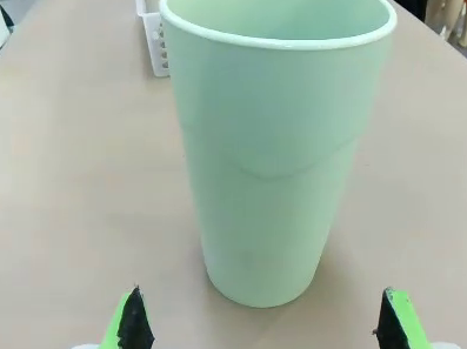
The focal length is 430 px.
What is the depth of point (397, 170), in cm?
32.3
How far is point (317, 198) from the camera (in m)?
0.173
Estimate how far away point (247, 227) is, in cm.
18.1
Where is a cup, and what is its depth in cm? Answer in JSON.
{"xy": [275, 131], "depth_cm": 14.1}
